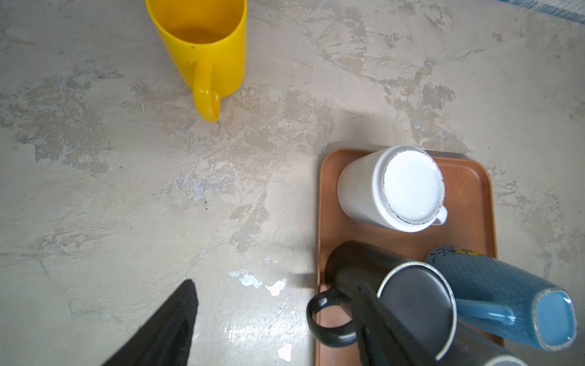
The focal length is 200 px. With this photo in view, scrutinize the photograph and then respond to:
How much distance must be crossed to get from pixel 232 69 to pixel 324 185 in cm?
16.8

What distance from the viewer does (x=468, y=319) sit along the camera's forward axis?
224 millimetres

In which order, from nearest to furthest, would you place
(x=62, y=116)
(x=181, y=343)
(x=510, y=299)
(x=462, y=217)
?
(x=181, y=343) → (x=510, y=299) → (x=62, y=116) → (x=462, y=217)

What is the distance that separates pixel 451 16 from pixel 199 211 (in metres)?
0.495

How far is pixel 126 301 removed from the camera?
8.73 inches

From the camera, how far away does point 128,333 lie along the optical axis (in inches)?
8.61

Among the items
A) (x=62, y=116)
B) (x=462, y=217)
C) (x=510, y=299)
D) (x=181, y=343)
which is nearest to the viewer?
(x=181, y=343)

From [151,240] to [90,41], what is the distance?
9.21 inches

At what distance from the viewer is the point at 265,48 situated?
0.923 ft

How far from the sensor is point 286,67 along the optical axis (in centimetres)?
28.3

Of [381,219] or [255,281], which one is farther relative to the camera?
[255,281]

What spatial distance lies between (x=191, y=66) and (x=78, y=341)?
0.284 m

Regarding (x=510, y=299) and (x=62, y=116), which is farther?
(x=62, y=116)

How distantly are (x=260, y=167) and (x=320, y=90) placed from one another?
13.5 cm

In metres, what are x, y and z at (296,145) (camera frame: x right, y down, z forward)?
(0.021, -0.039, 0.274)

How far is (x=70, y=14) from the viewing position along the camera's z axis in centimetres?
24.4

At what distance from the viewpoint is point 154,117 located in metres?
0.247

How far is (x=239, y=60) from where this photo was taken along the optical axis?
0.694ft

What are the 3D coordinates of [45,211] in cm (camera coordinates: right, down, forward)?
(-25.1, 3.5, 21.8)

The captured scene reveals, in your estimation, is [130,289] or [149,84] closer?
[130,289]

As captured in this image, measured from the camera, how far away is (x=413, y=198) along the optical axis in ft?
0.659

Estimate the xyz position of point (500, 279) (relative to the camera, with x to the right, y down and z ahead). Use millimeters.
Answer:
(225, 99, 210)

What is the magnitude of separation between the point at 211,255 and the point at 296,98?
0.217 metres
